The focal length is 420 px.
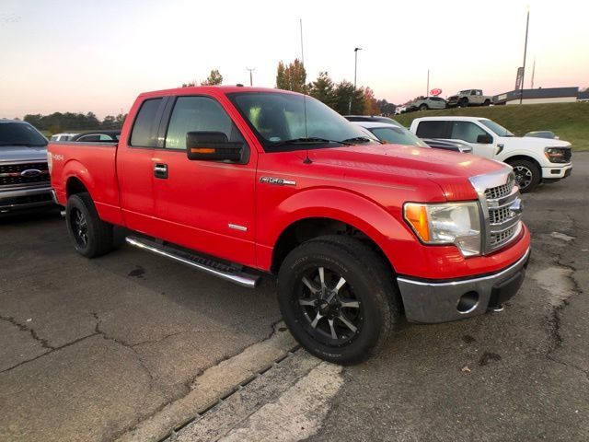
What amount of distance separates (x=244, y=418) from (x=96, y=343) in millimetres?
1519

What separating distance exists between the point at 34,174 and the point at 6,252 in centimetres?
179

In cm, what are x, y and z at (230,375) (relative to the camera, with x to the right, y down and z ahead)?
(-43, 103, 282)

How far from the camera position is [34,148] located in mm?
7570

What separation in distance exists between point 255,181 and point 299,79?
50.9 metres

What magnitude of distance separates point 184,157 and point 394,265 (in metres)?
2.09

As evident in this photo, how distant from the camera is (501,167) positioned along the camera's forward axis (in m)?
3.04

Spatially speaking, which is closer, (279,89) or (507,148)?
(279,89)

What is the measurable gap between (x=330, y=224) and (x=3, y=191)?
5.92 m

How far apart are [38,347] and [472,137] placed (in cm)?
1048

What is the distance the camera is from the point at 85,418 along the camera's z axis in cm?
241

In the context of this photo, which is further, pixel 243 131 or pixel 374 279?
pixel 243 131

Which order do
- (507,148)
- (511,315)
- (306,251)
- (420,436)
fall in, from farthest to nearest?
(507,148), (511,315), (306,251), (420,436)

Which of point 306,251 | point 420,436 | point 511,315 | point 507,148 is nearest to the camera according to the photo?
point 420,436

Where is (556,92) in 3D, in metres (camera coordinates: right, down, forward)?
(44.15, -21.65, 70.94)

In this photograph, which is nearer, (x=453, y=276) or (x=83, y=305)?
(x=453, y=276)

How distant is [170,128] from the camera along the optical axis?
3965 millimetres

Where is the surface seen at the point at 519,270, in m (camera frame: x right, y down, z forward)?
(1.49, 0.33, 2.79)

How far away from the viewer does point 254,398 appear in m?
2.59

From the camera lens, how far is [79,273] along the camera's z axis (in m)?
4.78

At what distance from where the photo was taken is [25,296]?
164 inches

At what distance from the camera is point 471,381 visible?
106 inches

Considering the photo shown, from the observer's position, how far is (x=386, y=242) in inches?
99.3
